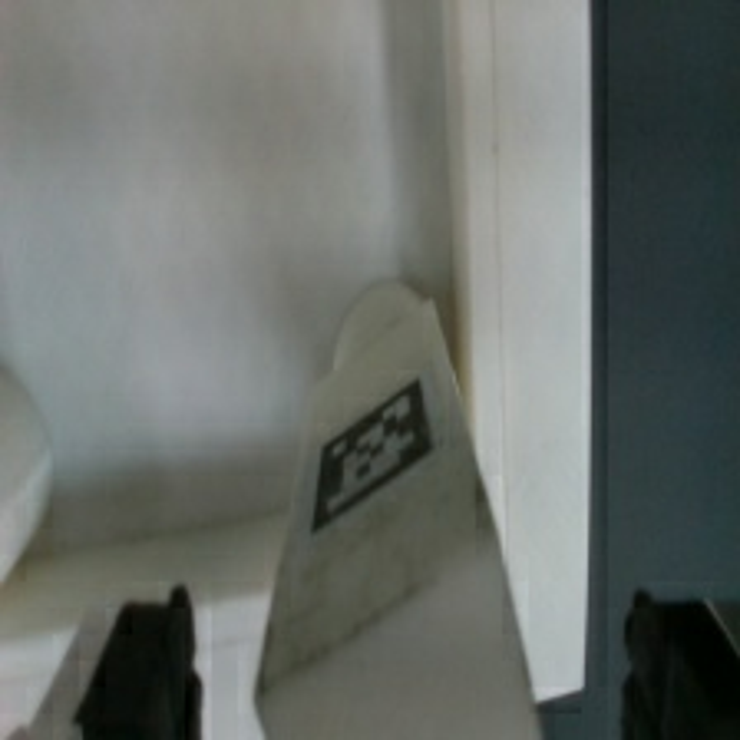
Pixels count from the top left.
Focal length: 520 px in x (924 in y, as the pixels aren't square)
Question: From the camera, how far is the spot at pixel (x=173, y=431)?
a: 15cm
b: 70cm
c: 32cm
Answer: a

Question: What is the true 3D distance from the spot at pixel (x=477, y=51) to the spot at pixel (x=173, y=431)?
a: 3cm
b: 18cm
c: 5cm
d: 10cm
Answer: d

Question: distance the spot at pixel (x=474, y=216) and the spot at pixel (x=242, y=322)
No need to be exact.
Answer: 7cm

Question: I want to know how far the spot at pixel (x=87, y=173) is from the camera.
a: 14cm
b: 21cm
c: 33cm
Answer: a

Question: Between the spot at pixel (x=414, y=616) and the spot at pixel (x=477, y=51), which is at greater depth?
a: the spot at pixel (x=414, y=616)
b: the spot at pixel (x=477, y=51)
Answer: b

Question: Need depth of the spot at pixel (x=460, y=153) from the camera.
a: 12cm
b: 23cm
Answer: a

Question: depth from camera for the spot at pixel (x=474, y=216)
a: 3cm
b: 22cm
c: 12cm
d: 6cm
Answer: c

